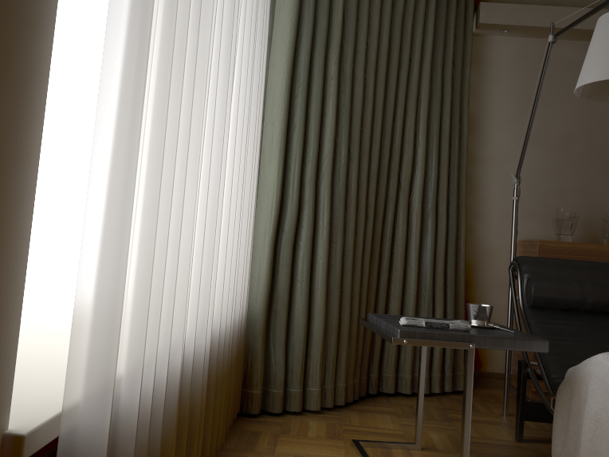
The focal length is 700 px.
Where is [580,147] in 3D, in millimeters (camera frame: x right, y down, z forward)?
(1699, -498, 4353)

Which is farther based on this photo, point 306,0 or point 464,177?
point 464,177

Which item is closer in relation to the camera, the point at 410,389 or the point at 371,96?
the point at 371,96

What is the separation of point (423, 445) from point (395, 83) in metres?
1.82

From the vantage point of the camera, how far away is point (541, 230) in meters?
4.35

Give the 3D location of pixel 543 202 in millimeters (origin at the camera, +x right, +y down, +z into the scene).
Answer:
(1461, -159, 4353)

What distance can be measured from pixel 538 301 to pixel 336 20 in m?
1.60

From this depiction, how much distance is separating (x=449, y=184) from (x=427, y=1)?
105 centimetres

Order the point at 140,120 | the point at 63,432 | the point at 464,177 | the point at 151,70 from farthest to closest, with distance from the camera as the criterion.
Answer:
the point at 464,177, the point at 151,70, the point at 140,120, the point at 63,432

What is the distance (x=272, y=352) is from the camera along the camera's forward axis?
10.6ft

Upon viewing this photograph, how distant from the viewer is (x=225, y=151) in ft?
6.82

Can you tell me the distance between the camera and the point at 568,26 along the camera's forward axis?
313 centimetres

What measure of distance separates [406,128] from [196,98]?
2.35 meters

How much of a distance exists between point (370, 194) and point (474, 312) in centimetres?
112

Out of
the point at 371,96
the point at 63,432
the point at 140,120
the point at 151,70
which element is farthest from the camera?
the point at 371,96

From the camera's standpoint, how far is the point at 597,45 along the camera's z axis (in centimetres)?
248

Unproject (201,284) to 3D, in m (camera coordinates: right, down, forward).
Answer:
(-0.29, 0.15, 1.96)

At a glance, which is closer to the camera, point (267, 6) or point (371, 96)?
point (267, 6)

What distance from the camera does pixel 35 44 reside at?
3.18ft

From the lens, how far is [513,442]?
3.13 metres

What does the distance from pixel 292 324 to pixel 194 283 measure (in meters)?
1.46

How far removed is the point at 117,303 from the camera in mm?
1113

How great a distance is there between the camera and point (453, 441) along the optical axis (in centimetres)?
306
